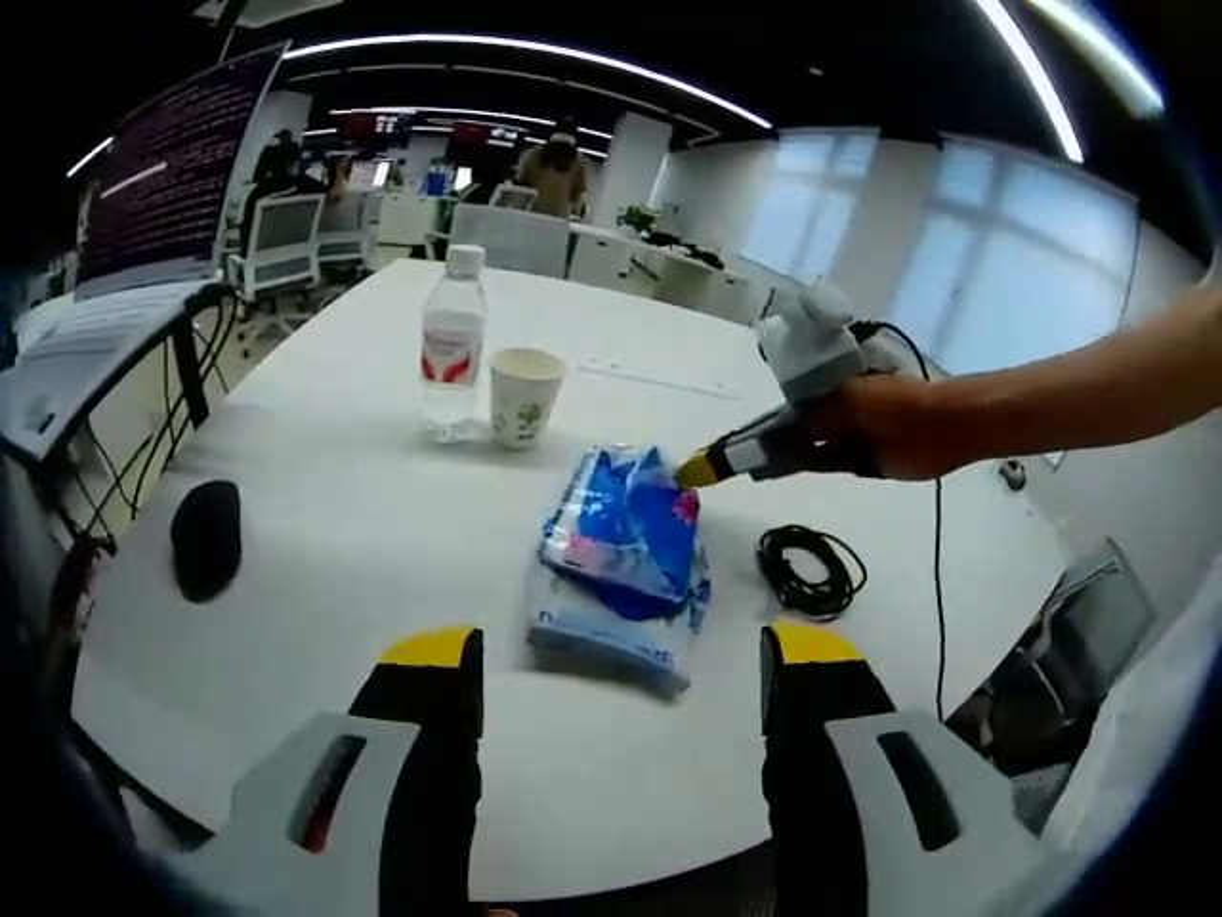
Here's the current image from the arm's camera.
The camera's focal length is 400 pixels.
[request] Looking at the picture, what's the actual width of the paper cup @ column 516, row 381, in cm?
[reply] 5.6 centimetres
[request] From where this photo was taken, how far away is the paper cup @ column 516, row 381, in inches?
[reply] 12.7 inches
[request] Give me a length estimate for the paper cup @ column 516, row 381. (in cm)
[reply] 9.6 centimetres
